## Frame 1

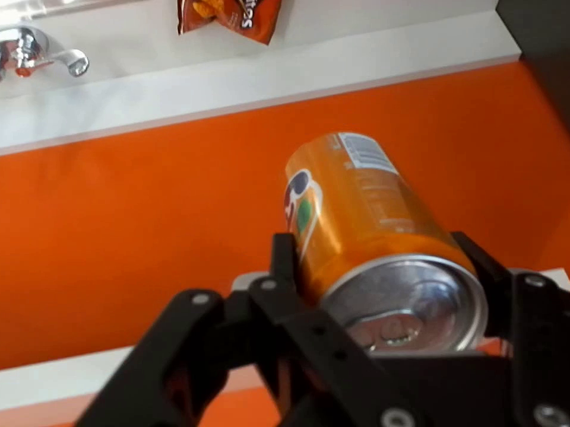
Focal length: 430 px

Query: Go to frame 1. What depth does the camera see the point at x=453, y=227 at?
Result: About 562 millimetres.
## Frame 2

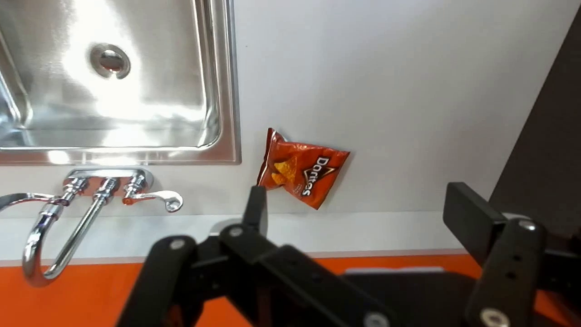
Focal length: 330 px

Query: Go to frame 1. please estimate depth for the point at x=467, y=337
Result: About 140 millimetres.
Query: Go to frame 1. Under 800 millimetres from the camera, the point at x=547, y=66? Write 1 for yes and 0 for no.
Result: 1
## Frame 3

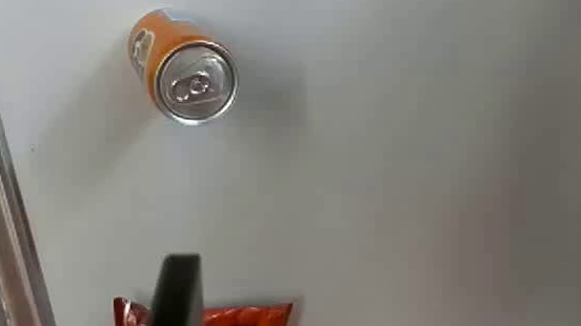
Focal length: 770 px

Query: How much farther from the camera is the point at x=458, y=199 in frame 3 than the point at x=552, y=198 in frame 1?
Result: 128 millimetres.
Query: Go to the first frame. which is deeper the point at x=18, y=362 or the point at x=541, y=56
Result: The point at x=541, y=56.
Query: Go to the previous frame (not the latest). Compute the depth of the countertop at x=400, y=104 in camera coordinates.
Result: About 567 millimetres.
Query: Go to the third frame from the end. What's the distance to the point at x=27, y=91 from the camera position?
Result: About 692 millimetres.
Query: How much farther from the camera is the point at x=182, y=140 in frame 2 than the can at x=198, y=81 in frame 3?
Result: 137 millimetres.
